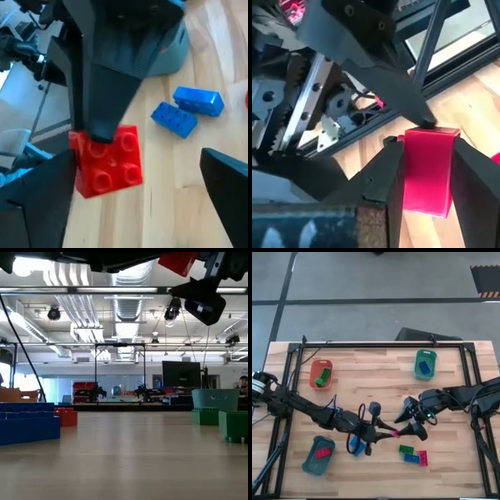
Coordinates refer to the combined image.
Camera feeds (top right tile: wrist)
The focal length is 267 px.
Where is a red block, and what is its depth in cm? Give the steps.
Pixel: (428, 168)
Opposite edges: (420, 212), (429, 129)
Apparent size = sqrt((429 - 420)**2 + (212 - 129)**2) = 83 px
Physical size ~ 3.2 cm
Distance from the camera = focal length * physical size / apparent size = 267 * 3.2 / 83 = 10.3 cm
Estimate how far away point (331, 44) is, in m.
0.124
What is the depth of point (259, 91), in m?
0.141
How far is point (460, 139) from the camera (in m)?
0.103
